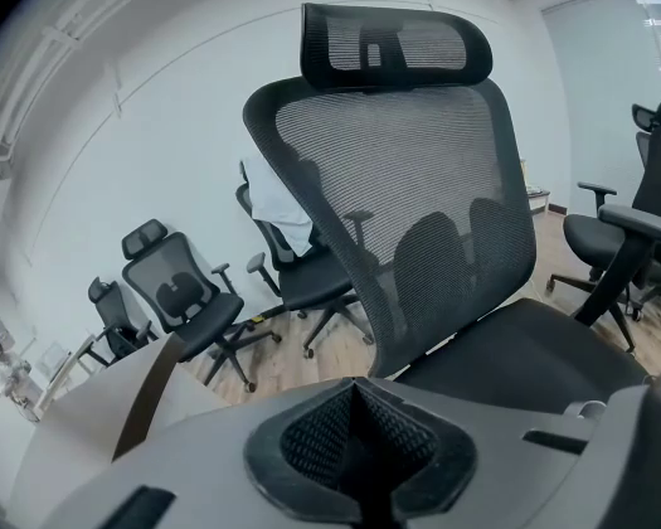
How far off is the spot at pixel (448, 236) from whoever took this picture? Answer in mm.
About 276 millimeters from the camera.
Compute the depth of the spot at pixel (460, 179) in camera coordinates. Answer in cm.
It's roughly 26.7 centimeters from the lens.
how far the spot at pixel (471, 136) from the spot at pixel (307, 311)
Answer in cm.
About 140.7 centimeters, straight-line.
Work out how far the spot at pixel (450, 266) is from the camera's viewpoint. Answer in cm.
Roughly 28.3 centimeters.
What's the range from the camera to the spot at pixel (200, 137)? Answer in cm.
103.6 centimeters from the camera.
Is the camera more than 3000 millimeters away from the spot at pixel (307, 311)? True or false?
false
